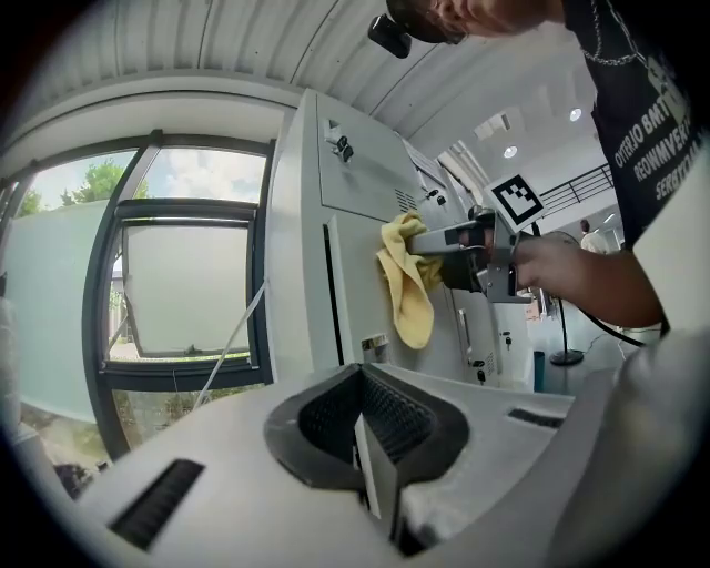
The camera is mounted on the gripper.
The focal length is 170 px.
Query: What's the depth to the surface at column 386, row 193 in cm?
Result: ~31.5 cm.
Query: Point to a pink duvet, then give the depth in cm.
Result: No pink duvet visible.
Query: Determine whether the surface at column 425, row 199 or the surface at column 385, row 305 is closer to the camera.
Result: The surface at column 385, row 305.
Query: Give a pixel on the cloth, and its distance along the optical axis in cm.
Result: column 405, row 282, 21.5 cm
